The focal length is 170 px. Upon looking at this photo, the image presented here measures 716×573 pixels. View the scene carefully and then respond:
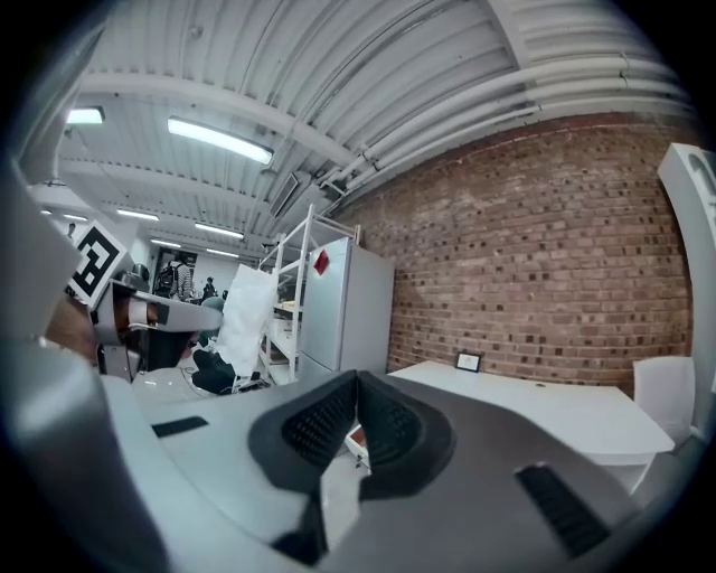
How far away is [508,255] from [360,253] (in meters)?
0.98

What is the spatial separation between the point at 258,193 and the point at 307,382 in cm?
361.8

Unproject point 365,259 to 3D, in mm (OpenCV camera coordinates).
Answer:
(34, -192, 1193)

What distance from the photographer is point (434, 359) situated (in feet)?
3.67

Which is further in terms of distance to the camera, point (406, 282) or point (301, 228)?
point (301, 228)

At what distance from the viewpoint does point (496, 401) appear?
1.701 feet

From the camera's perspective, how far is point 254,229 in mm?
4300

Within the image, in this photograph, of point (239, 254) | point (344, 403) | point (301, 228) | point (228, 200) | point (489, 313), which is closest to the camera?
point (344, 403)

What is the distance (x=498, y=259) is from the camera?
0.91 m

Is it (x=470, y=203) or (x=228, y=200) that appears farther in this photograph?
(x=228, y=200)

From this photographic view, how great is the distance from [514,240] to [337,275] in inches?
46.30

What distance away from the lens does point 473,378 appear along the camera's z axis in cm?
78.4

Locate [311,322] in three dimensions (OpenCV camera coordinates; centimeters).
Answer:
(-37.3, 28.0, 124.4)

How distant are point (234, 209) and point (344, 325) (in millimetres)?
4086

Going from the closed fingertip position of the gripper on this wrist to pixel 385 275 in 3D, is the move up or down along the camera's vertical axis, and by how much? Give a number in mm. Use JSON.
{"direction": "up", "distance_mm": 136}

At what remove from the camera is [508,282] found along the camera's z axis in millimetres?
845

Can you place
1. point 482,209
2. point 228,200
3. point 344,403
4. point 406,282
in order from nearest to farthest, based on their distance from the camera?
point 344,403 → point 482,209 → point 406,282 → point 228,200

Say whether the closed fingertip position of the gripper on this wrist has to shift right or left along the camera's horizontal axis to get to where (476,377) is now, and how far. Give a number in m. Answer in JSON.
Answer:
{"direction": "right", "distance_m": 0.672}

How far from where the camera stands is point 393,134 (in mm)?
1183

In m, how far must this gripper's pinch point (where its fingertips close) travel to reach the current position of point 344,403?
0.03

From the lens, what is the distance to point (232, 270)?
5179mm

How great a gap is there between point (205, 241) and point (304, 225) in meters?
5.58

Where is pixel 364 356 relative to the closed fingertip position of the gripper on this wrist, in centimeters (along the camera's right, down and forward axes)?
(3.3, 45.7, 106.6)

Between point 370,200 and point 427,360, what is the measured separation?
6.134 ft

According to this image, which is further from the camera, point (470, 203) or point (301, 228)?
point (301, 228)

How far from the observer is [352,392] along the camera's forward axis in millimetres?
97

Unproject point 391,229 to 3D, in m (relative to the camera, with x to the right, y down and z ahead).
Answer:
(0.310, -0.571, 1.659)
